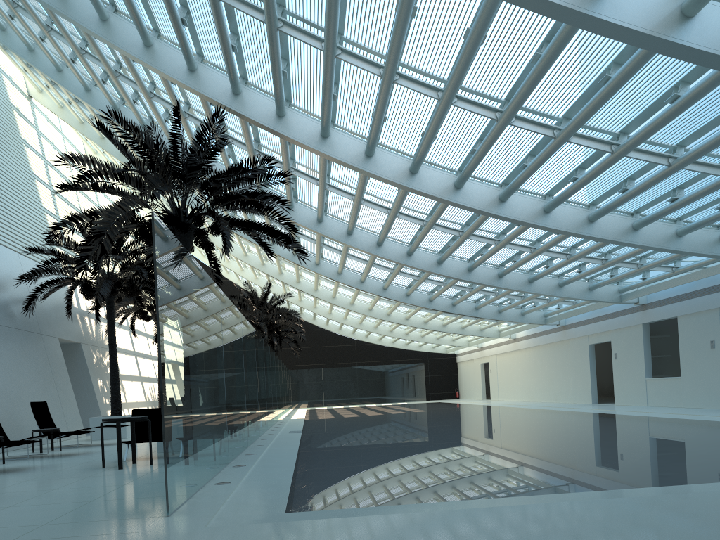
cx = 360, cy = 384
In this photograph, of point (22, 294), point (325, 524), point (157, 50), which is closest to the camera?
point (325, 524)

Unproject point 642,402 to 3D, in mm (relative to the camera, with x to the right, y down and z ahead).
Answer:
(9055, 592, 19663)

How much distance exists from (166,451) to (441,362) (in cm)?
3922

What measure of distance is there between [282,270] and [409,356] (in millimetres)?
15917

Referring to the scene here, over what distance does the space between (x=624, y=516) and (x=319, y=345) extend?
39171mm

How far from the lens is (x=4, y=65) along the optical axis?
21.7 metres

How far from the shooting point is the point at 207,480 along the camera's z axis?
7.24 metres

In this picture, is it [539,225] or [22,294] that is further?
[22,294]

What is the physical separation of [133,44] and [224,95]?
1989mm

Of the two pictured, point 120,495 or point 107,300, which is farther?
point 107,300

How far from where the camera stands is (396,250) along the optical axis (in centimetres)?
1847

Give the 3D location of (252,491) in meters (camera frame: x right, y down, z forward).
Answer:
(-1.15, 1.15, 6.57)

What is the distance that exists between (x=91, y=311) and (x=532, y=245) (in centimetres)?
1568

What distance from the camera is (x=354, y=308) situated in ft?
100

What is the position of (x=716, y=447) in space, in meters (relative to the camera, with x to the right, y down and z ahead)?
(4.86, 0.86, 8.35)

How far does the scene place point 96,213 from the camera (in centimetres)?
1241

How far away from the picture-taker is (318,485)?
22.6 feet

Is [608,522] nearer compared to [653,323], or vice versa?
[608,522]

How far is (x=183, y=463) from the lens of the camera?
19.7 feet

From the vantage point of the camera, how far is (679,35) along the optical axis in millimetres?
6365

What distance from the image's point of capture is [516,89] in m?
9.16

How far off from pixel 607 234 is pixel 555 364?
1436cm

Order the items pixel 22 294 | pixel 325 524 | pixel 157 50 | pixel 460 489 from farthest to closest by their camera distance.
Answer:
pixel 22 294, pixel 157 50, pixel 460 489, pixel 325 524
